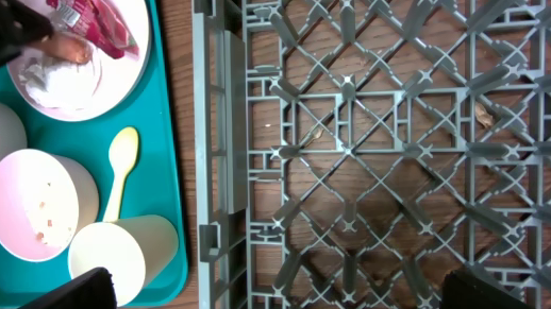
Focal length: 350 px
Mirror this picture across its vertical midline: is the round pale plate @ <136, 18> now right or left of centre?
Right
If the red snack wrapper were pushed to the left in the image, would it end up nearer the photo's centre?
No
